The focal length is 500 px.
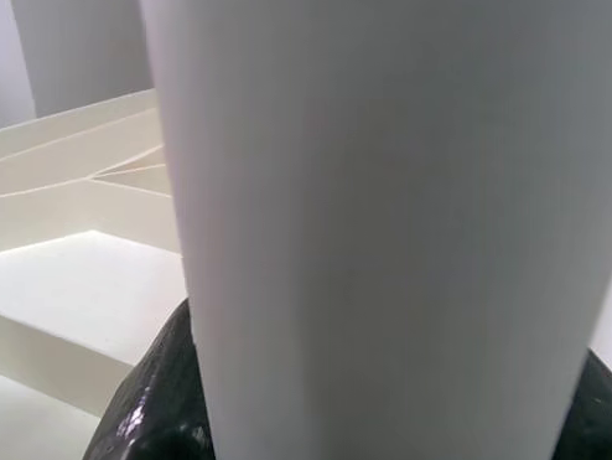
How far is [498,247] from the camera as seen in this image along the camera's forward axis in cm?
5.1

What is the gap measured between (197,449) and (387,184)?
3.8 centimetres

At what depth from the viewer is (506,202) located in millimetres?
49

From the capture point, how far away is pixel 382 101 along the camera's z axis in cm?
4.5

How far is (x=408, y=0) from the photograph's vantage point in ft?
0.137

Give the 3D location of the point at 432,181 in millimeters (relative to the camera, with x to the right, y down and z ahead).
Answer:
(12, -5, 48)

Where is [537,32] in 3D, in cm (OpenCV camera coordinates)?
(2.0, -1.7, 4.3)

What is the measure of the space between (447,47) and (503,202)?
0.63 inches

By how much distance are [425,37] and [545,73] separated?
0.012 m

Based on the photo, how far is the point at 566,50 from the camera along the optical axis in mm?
45

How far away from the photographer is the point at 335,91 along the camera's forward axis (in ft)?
0.149

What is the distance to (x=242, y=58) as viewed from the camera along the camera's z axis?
4.7 cm

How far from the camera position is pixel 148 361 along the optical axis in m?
0.068

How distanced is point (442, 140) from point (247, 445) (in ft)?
0.129

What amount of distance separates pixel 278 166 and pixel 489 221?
0.022m

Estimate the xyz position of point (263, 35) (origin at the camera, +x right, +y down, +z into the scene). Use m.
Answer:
(-0.004, -0.018, 0.046)

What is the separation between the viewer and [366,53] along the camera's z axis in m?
0.044
